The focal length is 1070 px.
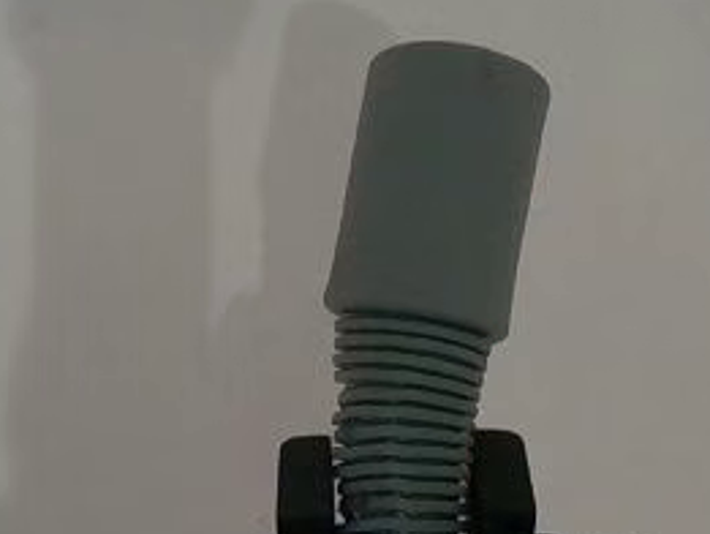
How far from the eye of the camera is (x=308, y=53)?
0.734 feet

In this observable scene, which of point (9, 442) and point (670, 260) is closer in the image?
point (9, 442)

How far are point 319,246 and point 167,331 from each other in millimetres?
36

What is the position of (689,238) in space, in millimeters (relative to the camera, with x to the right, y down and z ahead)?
(78, -6, 252)

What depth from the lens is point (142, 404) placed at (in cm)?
20.1

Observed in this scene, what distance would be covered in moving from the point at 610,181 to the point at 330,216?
6.9 cm

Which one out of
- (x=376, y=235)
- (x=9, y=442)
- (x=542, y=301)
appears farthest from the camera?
(x=542, y=301)

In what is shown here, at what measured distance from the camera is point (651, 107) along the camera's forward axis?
0.830 feet

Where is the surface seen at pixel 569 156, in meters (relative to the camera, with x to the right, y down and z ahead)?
(0.048, -0.024, 0.243)

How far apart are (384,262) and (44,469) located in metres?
0.082

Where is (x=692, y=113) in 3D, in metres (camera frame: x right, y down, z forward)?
(0.080, -0.036, 0.257)

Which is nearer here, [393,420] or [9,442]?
[393,420]

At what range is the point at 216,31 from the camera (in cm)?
21.7

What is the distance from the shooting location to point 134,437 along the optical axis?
0.200m

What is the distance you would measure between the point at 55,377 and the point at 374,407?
0.232ft

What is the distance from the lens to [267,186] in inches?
8.52

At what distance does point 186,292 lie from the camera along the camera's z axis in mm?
207

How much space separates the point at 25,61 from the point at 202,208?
42 mm

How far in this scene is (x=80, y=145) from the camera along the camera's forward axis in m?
0.204

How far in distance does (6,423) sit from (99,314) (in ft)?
0.085

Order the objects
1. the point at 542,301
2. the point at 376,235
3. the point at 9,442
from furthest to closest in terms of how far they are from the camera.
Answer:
the point at 542,301 → the point at 9,442 → the point at 376,235

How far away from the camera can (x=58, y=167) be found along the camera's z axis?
0.202m

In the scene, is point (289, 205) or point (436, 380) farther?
point (289, 205)
